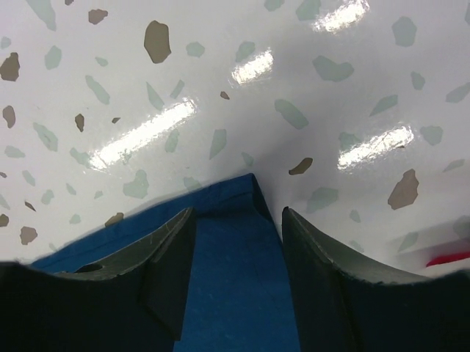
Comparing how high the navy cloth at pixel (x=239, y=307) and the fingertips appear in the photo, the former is lower.
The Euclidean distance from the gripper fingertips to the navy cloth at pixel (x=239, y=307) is 8.3 cm.
